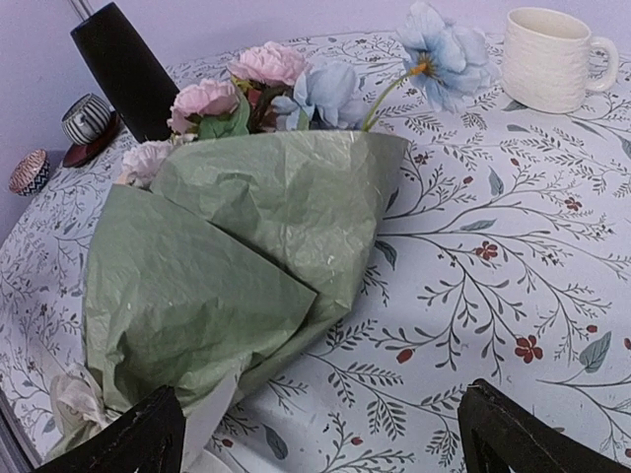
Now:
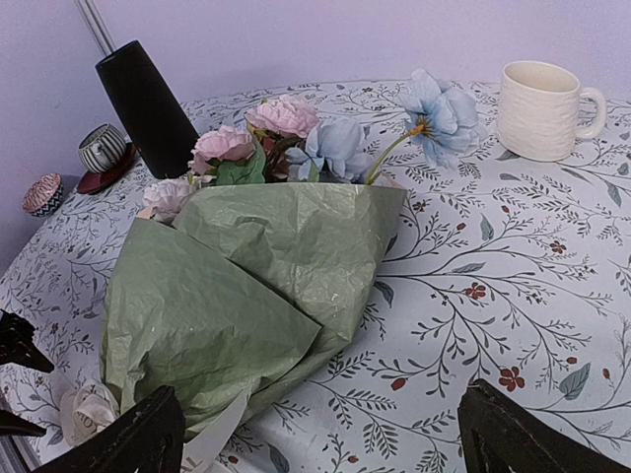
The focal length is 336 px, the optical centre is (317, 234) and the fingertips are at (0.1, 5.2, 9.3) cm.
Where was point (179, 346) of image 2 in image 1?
[159, 323]
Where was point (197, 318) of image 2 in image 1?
[177, 291]
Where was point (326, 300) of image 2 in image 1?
[322, 263]
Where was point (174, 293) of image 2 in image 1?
[150, 263]
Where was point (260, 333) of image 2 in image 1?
[248, 304]
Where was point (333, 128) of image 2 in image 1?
[324, 74]
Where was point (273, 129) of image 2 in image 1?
[258, 78]
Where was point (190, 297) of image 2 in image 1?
[168, 267]
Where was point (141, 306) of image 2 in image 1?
[118, 281]
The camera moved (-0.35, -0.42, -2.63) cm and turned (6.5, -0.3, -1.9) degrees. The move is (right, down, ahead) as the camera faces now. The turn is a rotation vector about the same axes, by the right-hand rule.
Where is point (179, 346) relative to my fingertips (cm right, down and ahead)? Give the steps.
Match in image 1: (159, 323)
Lens distortion: too large to triangulate
Estimated depth: about 18.7 cm
Right of the camera: about -8.4 cm
Down from the camera: about 6.9 cm
From the fingertips = (right, down, depth) - fingertips = (-8.4, 6.9, 18.7) - (0.1, 5.2, 9.3) = (-8.5, 1.7, 9.4) cm
Would closing now pinch that exact spot? no
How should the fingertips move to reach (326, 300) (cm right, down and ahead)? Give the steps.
Match in image 1: (322, 263)
Lens distortion: small
Without the rotation = (322, 263) rotated by (-6.5, 0.3, 1.9) degrees = (322, 302)
Disparity in x = 322 - 326 = -4 px, too small to triangulate
Estimated depth: about 22.4 cm
Right of the camera = (x - centre x) * depth / focal length = (326 - 317) * 22.4 / 336 = 0.6 cm
Down from the camera = (y - centre y) * depth / focal length = (300 - 234) * 22.4 / 336 = 4.4 cm
From the fingertips = (right, down, depth) - fingertips = (0.6, 4.4, 22.4) - (0.1, 5.2, 9.3) = (0.5, -0.8, 13.1) cm
Would closing now pinch that exact spot? no
